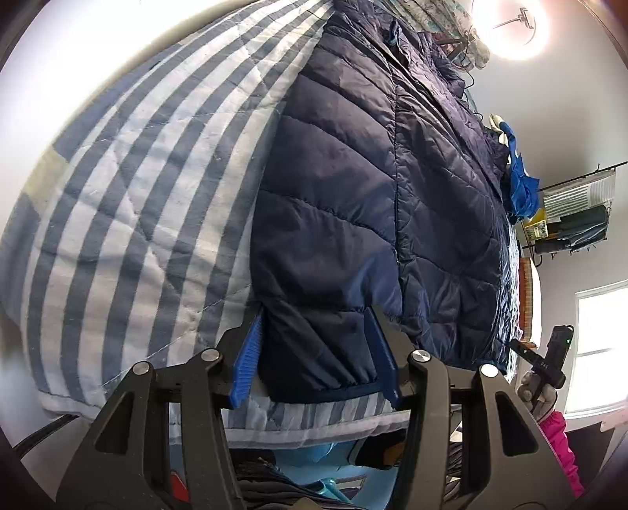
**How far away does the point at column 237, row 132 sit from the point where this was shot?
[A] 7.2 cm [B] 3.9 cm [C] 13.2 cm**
[C]

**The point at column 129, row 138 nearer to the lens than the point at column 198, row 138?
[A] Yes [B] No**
[A]

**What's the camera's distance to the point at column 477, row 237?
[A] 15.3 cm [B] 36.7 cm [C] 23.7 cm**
[C]

